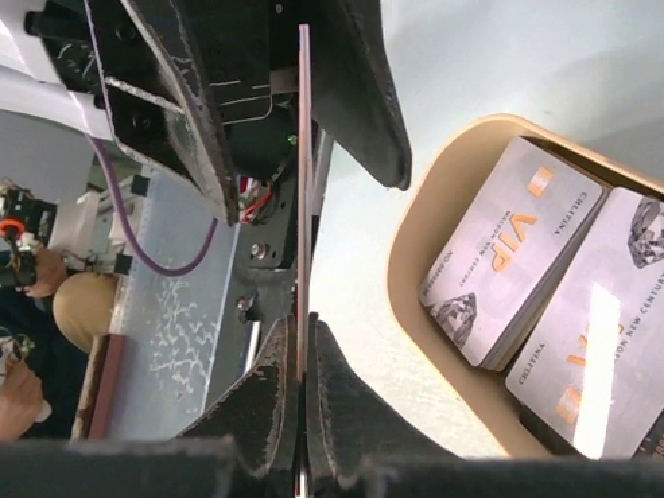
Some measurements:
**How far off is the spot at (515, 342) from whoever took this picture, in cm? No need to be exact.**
23 cm

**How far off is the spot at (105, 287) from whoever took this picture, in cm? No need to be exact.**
93 cm

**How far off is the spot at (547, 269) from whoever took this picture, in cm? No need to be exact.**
22 cm

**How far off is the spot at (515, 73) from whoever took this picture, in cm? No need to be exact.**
30 cm

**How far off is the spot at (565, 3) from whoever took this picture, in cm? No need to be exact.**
28 cm

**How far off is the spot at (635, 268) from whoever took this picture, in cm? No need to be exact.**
20 cm

